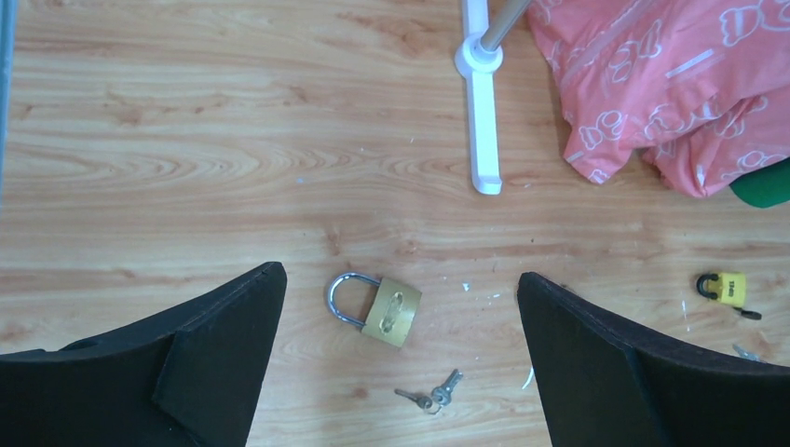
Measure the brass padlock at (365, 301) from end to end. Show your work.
Physical span ≈ 10.1 cm
Endpoints: (329, 287), (413, 320)
Span in the image = √((413 - 329)² + (320 - 287)²) = 90 px
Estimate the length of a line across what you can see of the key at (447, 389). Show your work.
Physical span ≈ 4.3 cm
Endpoints: (436, 401), (462, 375)
Span in the image = √((462 - 436)² + (401 - 375)²) = 37 px
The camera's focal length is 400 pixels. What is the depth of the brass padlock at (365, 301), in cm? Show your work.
Depth = focal length × physical span / span in the image = 400 × 10.1 / 90 = 44.9 cm
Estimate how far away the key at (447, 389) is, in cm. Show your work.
Depth = focal length × physical span / span in the image = 400 × 4.3 / 37 = 46.5 cm
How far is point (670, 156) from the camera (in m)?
0.512
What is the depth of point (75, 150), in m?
0.412
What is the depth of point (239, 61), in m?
0.468
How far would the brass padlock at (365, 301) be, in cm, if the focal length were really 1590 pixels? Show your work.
Depth = focal length × physical span / span in the image = 1590 × 10.1 / 90 = 178.4 cm
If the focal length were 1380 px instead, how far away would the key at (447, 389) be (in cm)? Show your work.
Depth = focal length × physical span / span in the image = 1380 × 4.3 / 37 = 160.4 cm
